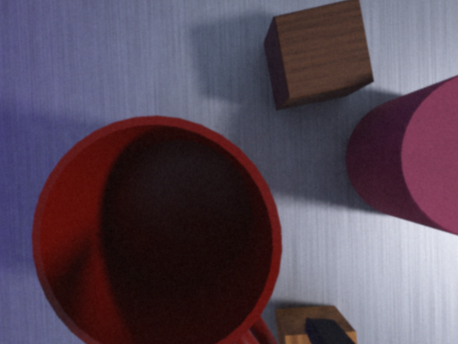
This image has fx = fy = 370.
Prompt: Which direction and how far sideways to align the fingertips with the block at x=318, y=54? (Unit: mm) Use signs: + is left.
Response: -68

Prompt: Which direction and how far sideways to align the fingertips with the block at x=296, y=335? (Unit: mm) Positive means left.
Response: -62

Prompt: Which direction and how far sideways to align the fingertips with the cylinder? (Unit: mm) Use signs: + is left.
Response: -105

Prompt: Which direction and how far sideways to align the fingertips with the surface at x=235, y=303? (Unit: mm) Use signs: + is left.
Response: -30

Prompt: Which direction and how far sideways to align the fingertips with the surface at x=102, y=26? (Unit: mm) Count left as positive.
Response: 36

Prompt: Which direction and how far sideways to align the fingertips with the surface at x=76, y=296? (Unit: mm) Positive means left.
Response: 30

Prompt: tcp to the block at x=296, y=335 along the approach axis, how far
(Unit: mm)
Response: 56

